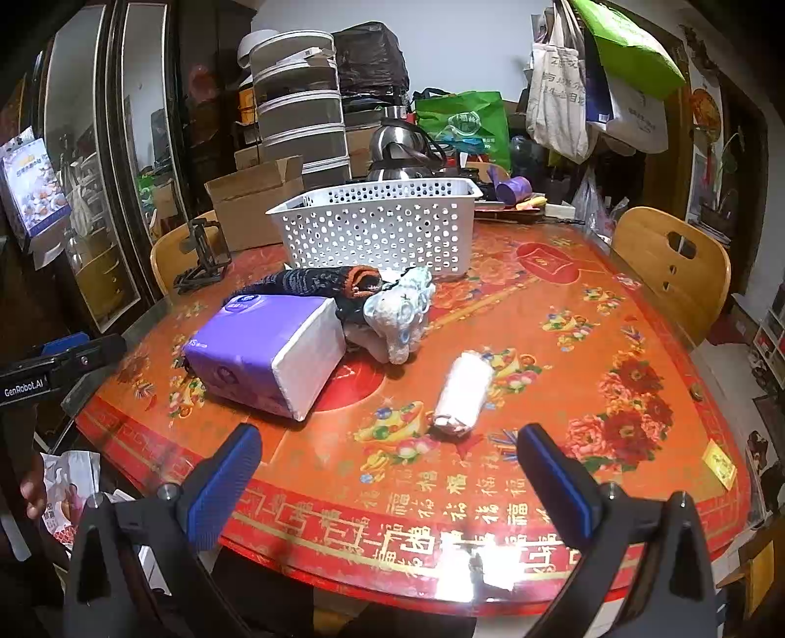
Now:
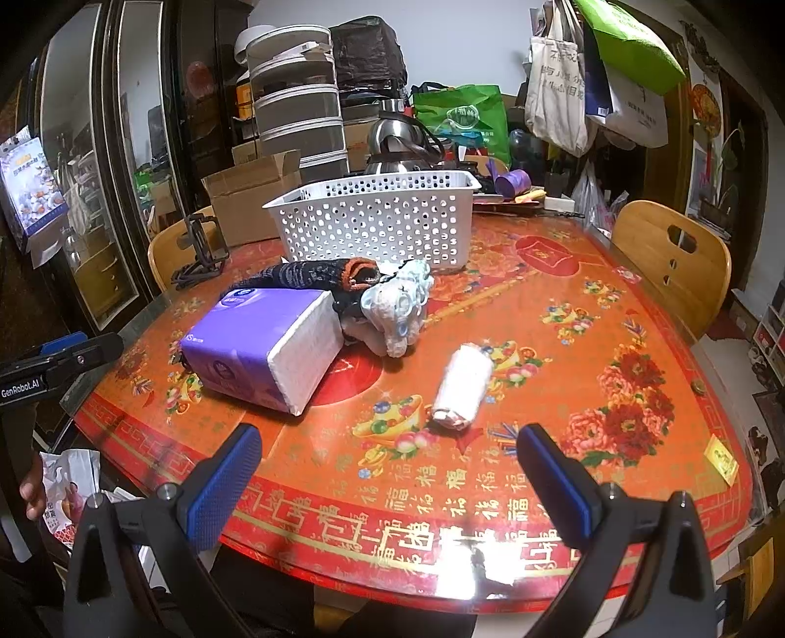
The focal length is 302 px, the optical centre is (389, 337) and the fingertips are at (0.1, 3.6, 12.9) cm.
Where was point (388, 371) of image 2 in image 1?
[390, 378]
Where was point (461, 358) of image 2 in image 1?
[462, 366]
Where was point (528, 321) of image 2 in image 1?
[528, 328]
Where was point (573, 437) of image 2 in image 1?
[572, 443]
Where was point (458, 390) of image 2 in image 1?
[458, 396]
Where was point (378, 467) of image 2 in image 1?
[380, 473]
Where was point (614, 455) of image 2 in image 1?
[612, 461]
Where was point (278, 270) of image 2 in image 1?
[282, 276]
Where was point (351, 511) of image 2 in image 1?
[352, 515]
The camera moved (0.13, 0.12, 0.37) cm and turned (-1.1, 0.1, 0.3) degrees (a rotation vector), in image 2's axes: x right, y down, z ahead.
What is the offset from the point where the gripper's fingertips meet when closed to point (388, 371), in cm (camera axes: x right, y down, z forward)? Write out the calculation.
In image 1: (390, 378)
Lens distortion: small
Corrected for the turn = (390, 378) rotated by (1.1, -0.1, -0.3) degrees = (390, 372)
Parallax in x = 390 − 388 = 2 px, too small to triangulate
Depth by eye ≈ 27.8 cm
Right of the camera = (x − centre x) × depth ÷ focal length = (388 − 389) × 27.8 ÷ 302 = -0.1 cm
Down from the camera = (y − centre y) × depth ÷ focal length = (371 − 337) × 27.8 ÷ 302 = 3.1 cm
From the fingertips = (right, down, depth) − fingertips = (-0.1, 3.1, 27.8) − (0.1, 3.6, 12.9) = (-0.2, -0.5, 14.9) cm
Would the fingertips close on that exact spot? no
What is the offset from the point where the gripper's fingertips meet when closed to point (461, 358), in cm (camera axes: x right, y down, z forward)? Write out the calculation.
In image 1: (462, 366)
Lens distortion: small
Corrected for the turn = (462, 366) rotated by (1.1, -0.1, -0.3) degrees = (461, 360)
Parallax in y = 360 − 358 = 2 px, too small to triangulate
Depth by eye ≈ 23.7 cm
Right of the camera ≈ 5.8 cm
Down from the camera ≈ 1.8 cm
From the fingertips = (right, down, depth) − fingertips = (5.8, 1.8, 23.7) − (0.1, 3.6, 12.9) = (5.7, -1.8, 10.8) cm
Would the fingertips close on that exact spot? no
